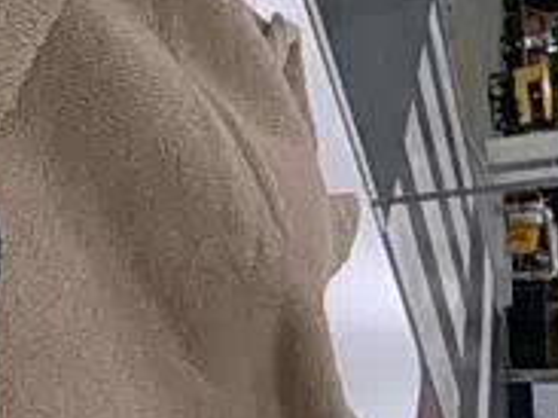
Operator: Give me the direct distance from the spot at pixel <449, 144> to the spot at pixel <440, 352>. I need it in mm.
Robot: roughly 2121 mm
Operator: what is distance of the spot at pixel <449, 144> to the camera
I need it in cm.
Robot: roughly 632 cm
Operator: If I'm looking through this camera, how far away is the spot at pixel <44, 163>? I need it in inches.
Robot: roughly 10 in
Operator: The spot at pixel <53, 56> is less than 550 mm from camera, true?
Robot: yep
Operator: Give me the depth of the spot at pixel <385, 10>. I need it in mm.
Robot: roughly 4600 mm
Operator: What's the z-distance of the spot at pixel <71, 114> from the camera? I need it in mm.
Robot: roughly 267 mm
